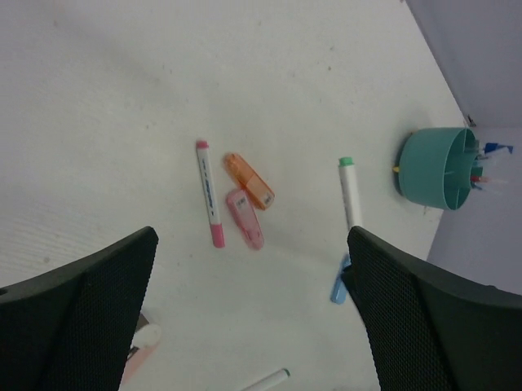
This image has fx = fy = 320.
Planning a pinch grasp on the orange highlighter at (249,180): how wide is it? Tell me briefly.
Looks like 1.0 inches.

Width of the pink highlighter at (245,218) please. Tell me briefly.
About 1.0 inches, judging by the image.

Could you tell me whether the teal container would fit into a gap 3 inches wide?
no

